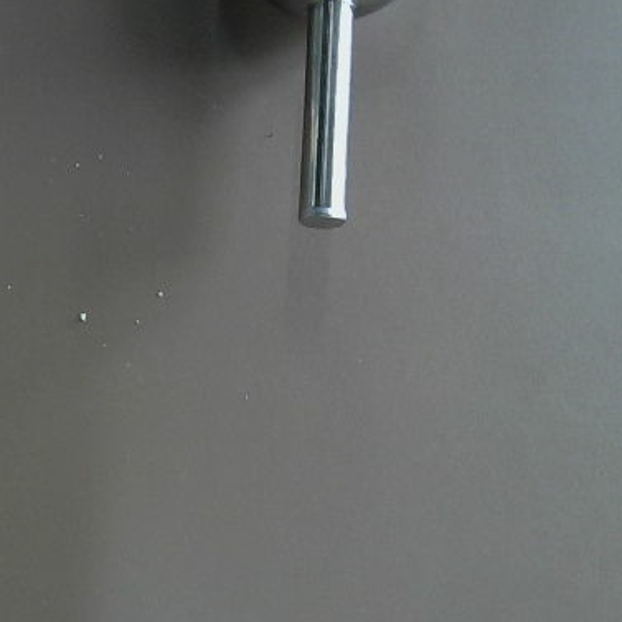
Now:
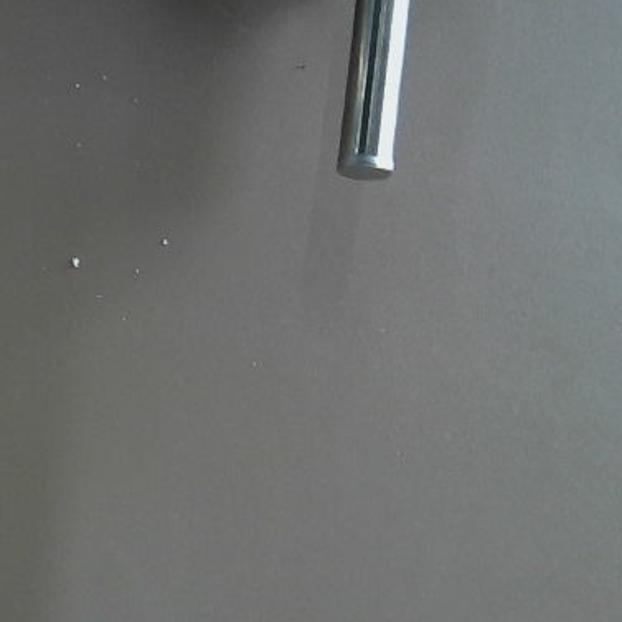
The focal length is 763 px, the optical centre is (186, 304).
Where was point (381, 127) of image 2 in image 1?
[333, 183]
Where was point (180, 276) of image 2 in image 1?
[176, 323]
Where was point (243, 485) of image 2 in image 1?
[244, 509]
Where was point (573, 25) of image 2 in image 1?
[507, 82]
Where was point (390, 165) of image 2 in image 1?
[342, 215]
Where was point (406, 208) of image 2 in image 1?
[372, 251]
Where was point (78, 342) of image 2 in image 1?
[89, 387]
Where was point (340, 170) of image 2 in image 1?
[301, 221]
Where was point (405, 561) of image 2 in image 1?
[397, 572]
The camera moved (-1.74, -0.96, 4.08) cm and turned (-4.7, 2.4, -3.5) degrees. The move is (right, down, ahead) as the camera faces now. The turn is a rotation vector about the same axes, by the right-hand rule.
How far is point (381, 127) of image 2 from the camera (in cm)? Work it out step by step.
Match in image 1: (333, 183)
Lens distortion: small
Corrected for the turn = (333, 183) rotated by (4.7, -2.4, 3.5) degrees = (311, 127)
Parallax in x = 311 - 381 = -70 px
Pixels from centre = 311 - 186 = 125 px
Depth = (focal length * move right - pixels from centre * move ahead) / parallax = (763 * (-1.74) - 125 * 4.08) / (-70) = (-1327.62 - 510) / (-70) = -1837.62 / (-70) = 26.3 cm
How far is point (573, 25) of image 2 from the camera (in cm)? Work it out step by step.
Match in image 1: (507, 82)
Lens distortion: small
Corrected for the turn = (507, 82) rotated by (4.7, -2.4, 3.5) degrees = (493, 36)
Parallax in x = 493 - 573 = -80 px
Pixels from centre = 493 - 186 = 307 px
Depth = (focal length * move right - pixels from centre * move ahead) / parallax = (763 * (-1.74) - 307 * 4.08) / (-80) = (-1327.62 - 1252.56) / (-80) = -2580.18 / (-80) = 32.3 cm
